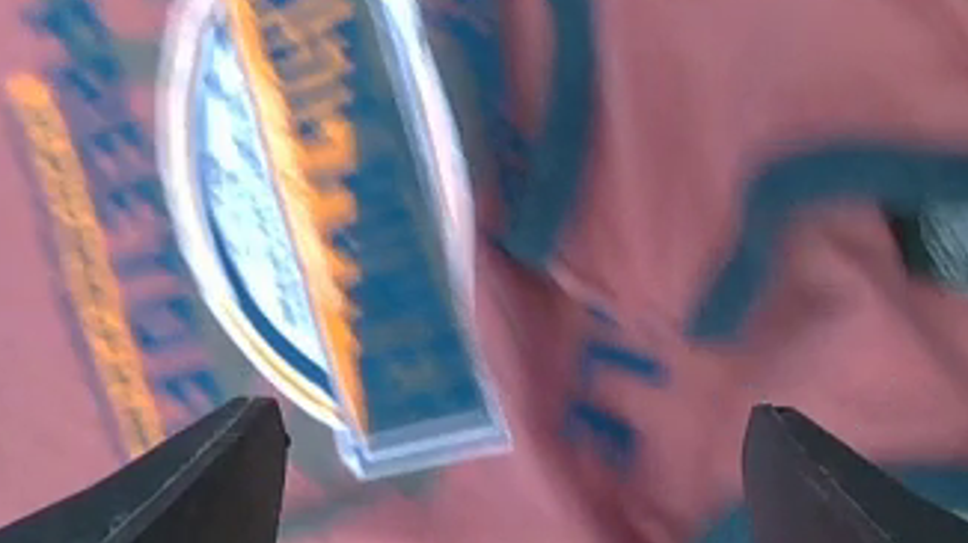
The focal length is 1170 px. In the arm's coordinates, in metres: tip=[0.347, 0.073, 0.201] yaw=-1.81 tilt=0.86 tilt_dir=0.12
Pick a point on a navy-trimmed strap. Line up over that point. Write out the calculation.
Navy-trimmed strap: pixel (862, 170)
Spot straight below the gripper: (767, 302)
Error right in the picture: about 0.024 m
Error up in the picture: about 0.036 m
Picture right, in the arm's axes = (cos(yaw), sin(yaw)) = (cos(-1.81), sin(-1.81)) = (-0.237, -0.972)
Picture up, in the arm's axes = (-sin(yaw), cos(yaw)) = (0.972, -0.237)
Move = error right * picture right + error up * picture up = 0.024 * (-0.237, -0.972) + 0.036 * (0.972, -0.237) = (0.029, -0.032) m
Goal = tip + move = (0.347, 0.073) + (0.029, -0.032) = (0.376, 0.041) m
Length of the move = sqrt(0.029^2 + (-0.032)^2) = 0.043 m
Lined up before the move (within 0.02 m)? 0.043 >= 0.02, so no
